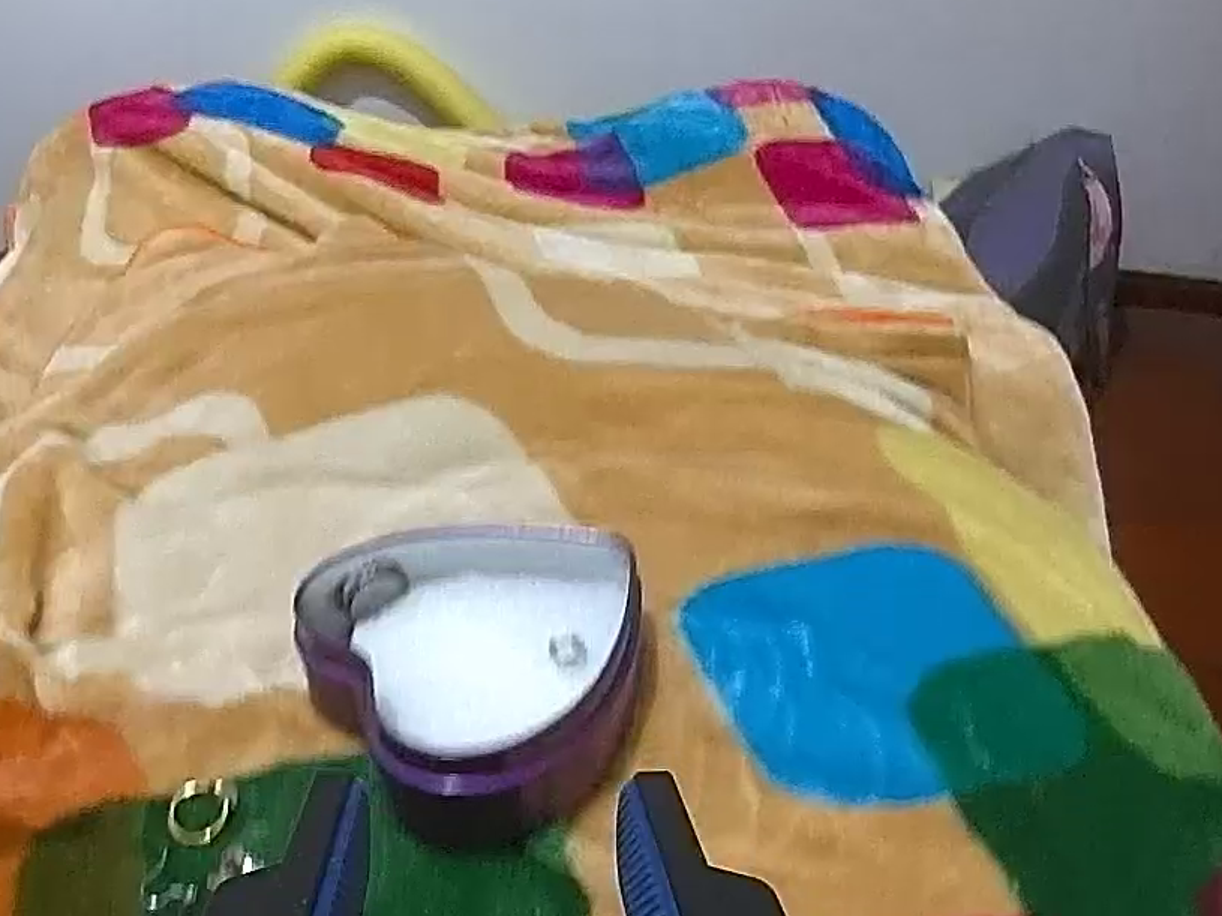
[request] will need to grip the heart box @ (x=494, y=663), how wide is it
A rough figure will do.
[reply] Roughly 9 cm.
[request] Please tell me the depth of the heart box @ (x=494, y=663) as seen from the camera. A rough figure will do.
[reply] Roughly 26 cm.
